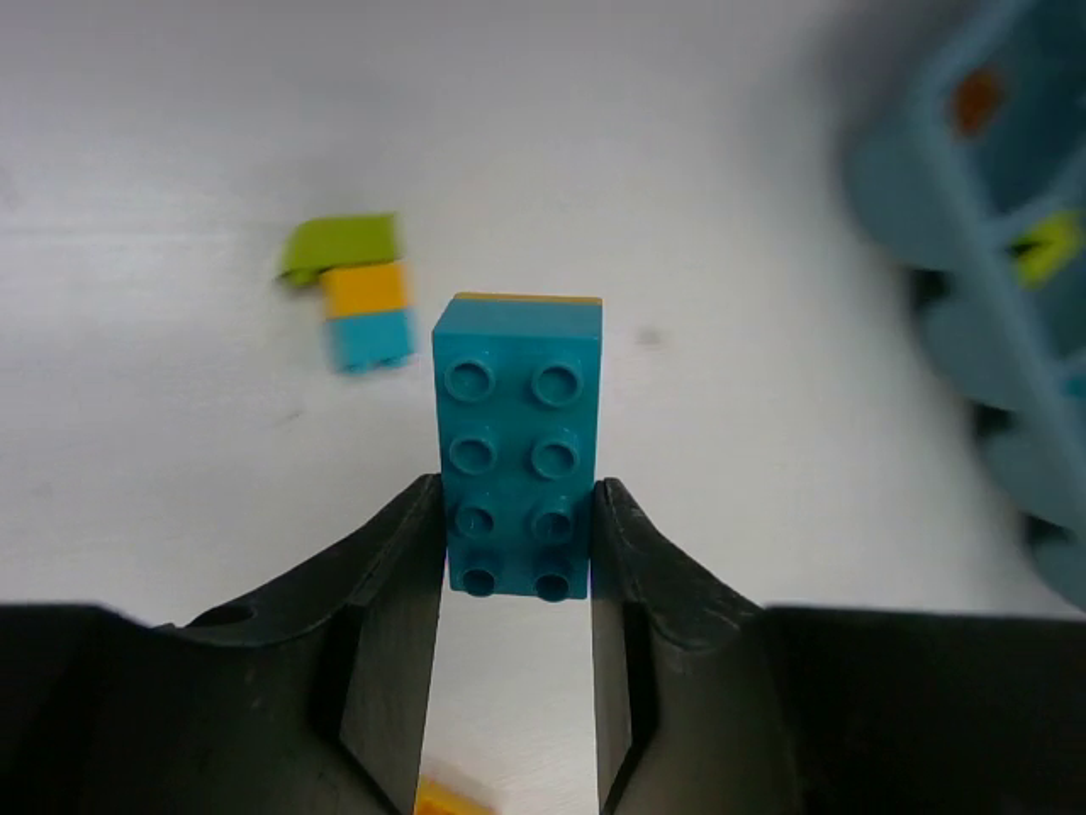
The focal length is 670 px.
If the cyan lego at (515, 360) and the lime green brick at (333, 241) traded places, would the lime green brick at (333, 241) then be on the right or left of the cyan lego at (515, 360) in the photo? Right.
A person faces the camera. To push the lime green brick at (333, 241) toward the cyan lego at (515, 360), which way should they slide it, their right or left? Left.
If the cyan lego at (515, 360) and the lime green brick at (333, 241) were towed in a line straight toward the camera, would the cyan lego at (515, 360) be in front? Yes.
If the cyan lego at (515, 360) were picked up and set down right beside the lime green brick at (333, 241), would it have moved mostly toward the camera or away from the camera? Away from the camera.
